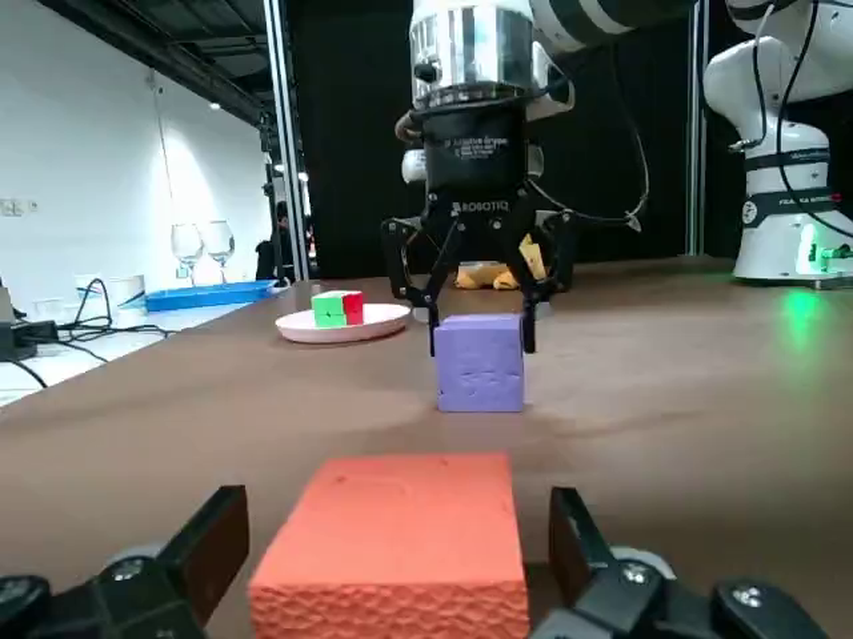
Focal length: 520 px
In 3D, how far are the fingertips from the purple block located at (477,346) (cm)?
21.1
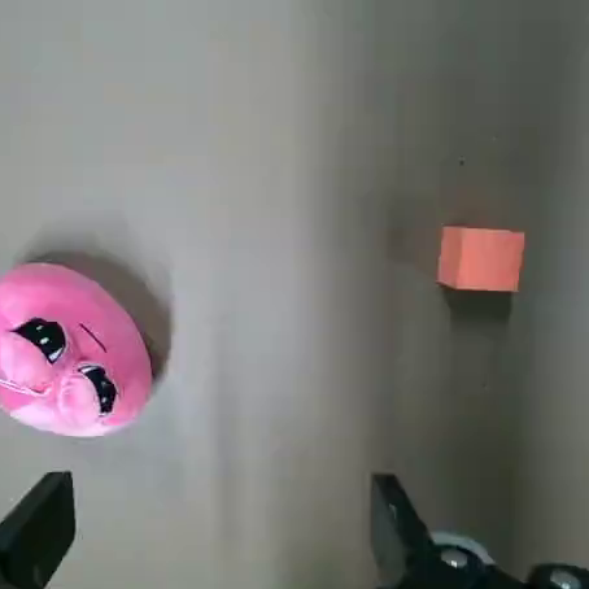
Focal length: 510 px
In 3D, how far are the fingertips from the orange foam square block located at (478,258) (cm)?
44.0
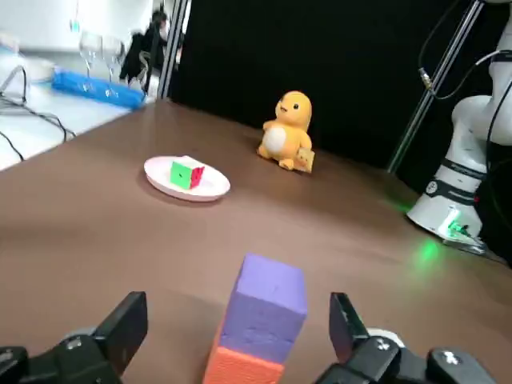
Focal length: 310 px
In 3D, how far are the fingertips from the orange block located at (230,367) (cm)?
14.7
